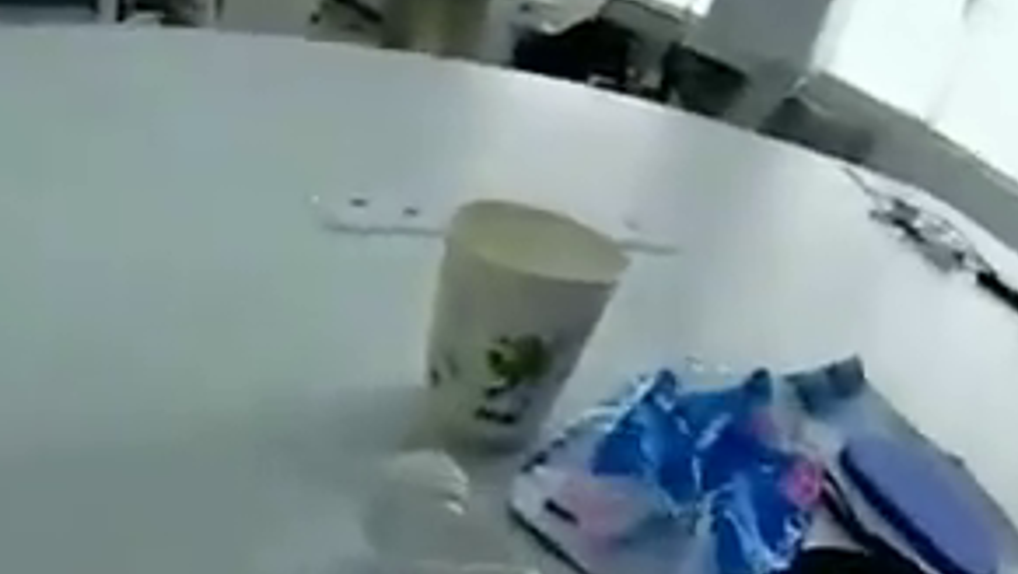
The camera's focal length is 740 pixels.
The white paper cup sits ten inches from the camera.
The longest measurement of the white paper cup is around four inches.
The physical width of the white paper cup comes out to two inches.
